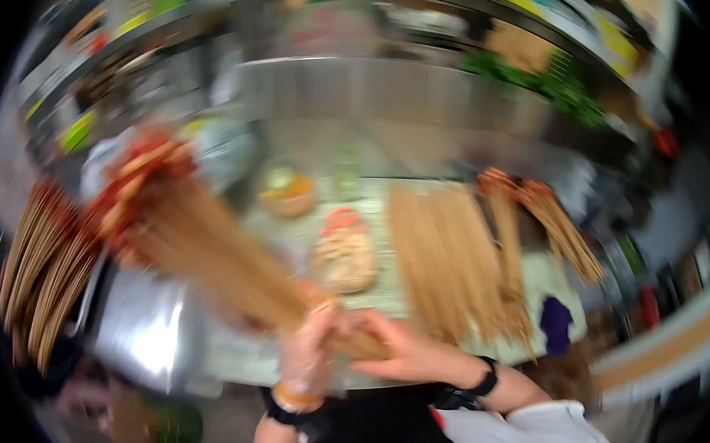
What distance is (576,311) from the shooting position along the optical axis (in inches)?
17.01

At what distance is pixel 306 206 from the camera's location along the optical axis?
621 millimetres

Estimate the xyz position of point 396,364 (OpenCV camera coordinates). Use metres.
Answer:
(0.045, 0.160, 0.248)

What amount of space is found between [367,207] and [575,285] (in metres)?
0.642

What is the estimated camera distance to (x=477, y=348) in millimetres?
425

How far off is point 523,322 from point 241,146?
75.2cm

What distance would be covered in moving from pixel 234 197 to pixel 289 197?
13.8 centimetres

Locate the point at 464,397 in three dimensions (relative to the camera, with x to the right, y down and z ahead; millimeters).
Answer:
(150, 247, 263)

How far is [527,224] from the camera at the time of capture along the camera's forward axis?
2.022 ft

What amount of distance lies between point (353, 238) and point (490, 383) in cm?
38.2

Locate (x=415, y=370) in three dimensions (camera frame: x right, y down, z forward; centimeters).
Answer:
(6.7, 16.9, 24.4)

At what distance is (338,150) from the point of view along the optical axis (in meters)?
0.628

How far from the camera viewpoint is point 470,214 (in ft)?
2.027

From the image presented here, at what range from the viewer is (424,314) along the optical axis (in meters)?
0.467

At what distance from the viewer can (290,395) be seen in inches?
8.99

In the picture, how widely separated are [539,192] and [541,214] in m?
0.093

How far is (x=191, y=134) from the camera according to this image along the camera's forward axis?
0.457 m
